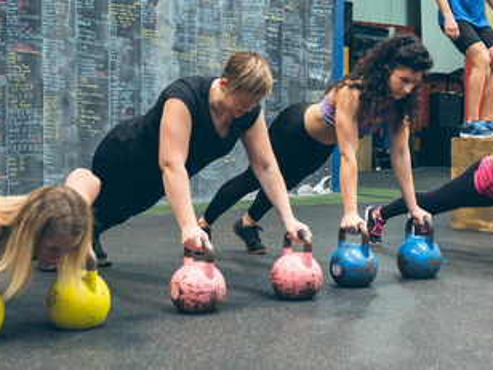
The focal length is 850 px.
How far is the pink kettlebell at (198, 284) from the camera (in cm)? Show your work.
Opposite edges: (205, 246), (205, 313)
Physical size ≈ 19.6 cm
Size in pixels = 313 − 246 = 67 px
Depth = focal length × physical size ÷ size in pixels = 850 × 19.6 ÷ 67 = 248.7 cm
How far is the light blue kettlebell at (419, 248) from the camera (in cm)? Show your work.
Opposite edges: (411, 217), (411, 279)
Physical size ≈ 22.7 cm
Size in pixels = 279 − 217 = 62 px
Depth = focal length × physical size ÷ size in pixels = 850 × 22.7 ÷ 62 = 311.2 cm
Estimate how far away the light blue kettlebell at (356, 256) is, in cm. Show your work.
Opposite edges: (342, 228), (342, 287)
Physical size ≈ 20.5 cm
Size in pixels = 287 − 228 = 59 px
Depth = focal length × physical size ÷ size in pixels = 850 × 20.5 ÷ 59 = 295.3 cm
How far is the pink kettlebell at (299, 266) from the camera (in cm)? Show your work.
Opposite edges: (298, 231), (298, 300)
Physical size ≈ 21.8 cm
Size in pixels = 300 − 231 = 69 px
Depth = focal length × physical size ÷ size in pixels = 850 × 21.8 ÷ 69 = 268.6 cm
